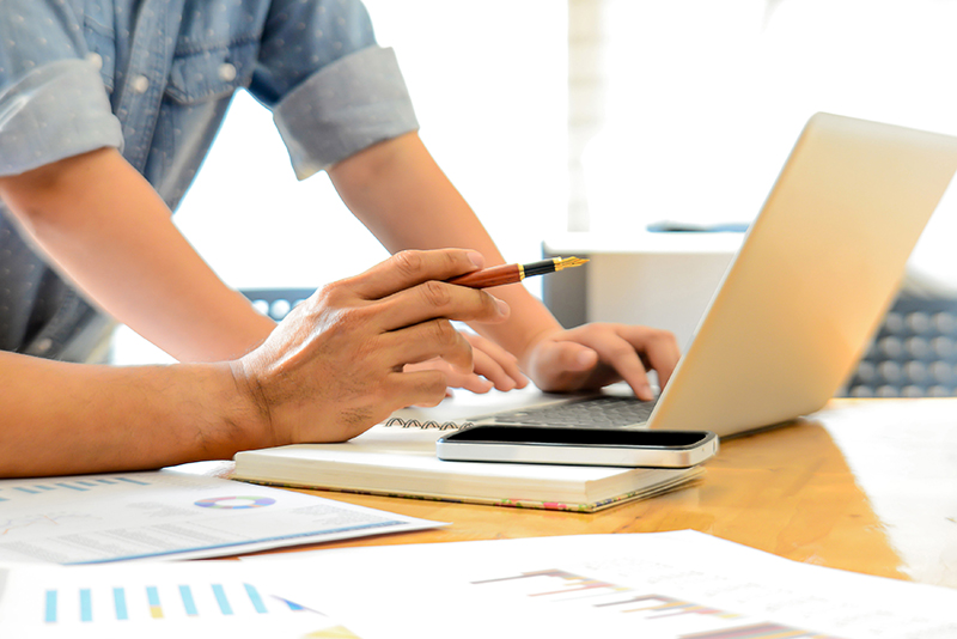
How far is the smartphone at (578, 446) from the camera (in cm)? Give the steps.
Opposite edges: (436, 441), (717, 451)
True size across the line of sight ≈ 16.7 cm
Apparent size = √((717 − 436)² + (451 − 441)²) = 281 px
Focal length ≈ 820 px
Depth = focal length × true size / apparent size = 820 × 16.7 / 281 = 48.7 cm
